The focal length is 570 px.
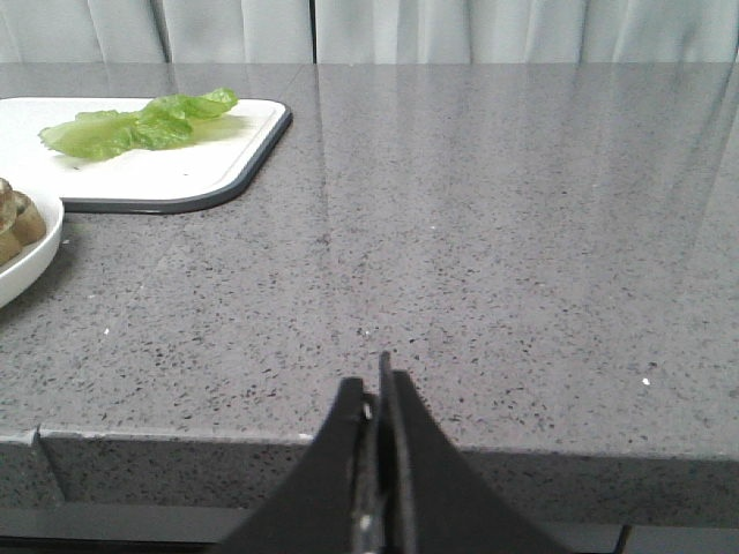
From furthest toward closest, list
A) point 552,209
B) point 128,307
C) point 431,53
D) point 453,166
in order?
point 431,53, point 453,166, point 552,209, point 128,307

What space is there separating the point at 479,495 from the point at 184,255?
0.269 metres

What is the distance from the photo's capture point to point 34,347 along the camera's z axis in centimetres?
24.5

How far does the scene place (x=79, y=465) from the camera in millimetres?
208

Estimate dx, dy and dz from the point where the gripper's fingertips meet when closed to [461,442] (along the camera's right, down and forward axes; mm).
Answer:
(30, 30, 81)

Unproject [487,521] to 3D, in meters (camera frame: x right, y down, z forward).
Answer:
(0.014, 0.030, 0.066)

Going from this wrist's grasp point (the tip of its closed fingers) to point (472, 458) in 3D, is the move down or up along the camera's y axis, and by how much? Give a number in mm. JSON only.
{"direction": "down", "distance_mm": 35}

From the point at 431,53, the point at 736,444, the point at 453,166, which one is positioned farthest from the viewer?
the point at 431,53

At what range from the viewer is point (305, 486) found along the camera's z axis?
2.97 inches

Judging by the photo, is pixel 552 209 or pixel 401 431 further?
pixel 552 209

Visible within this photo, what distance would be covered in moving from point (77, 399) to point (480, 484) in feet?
0.626

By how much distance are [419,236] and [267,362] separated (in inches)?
5.20

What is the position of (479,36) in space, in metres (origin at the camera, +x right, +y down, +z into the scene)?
(0.147, -0.293, 0.737)

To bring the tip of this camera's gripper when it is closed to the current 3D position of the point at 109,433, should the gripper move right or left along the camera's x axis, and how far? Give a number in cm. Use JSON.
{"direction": "left", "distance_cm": 9.4}

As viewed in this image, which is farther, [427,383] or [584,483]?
[427,383]

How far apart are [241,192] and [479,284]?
0.611 ft

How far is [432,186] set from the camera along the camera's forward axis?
0.392 m

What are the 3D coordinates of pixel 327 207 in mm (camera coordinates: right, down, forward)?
(-25, -37, 366)

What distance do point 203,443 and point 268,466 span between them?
0.080 ft

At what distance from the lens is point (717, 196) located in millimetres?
371

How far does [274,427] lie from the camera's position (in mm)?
205

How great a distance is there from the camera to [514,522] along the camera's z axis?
0.216ft

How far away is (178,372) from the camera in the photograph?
0.758ft

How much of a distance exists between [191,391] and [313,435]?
5.4cm

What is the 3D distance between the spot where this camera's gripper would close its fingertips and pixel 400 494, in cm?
4.0

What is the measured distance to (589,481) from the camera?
0.199 meters

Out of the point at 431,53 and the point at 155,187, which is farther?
the point at 431,53
